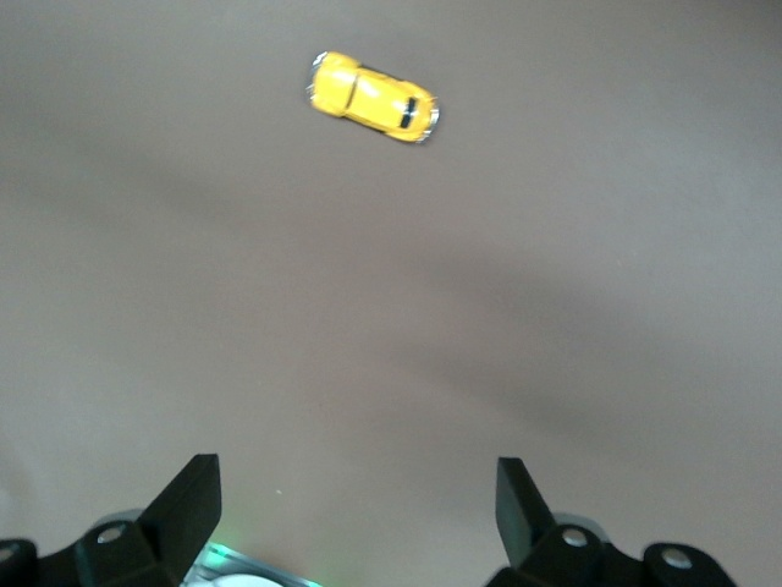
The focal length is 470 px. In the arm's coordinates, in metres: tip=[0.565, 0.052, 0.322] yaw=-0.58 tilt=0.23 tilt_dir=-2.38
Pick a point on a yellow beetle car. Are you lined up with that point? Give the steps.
Yellow beetle car: pixel (395, 107)
Spot straight below the gripper: (395, 249)
Gap right in the image: about 0.003 m
Gap up in the image: about 0.127 m
Image right, in the arm's axes = (cos(yaw), sin(yaw)) = (cos(-0.58), sin(-0.58)) = (0.836, -0.548)
Image up, in the arm's axes = (-sin(yaw), cos(yaw)) = (0.548, 0.836)
Move = gap right * image right + gap up * image up = 0.003 * (0.836, -0.548) + 0.127 * (0.548, 0.836) = (0.072, 0.105) m
Goal = tip + move = (0.565, 0.052) + (0.072, 0.105) = (0.637, 0.157) m
Length of the move = sqrt(0.072^2 + 0.105^2) = 0.127 m
Lined up (within 0.02 m)? 0.127 >= 0.02, so no
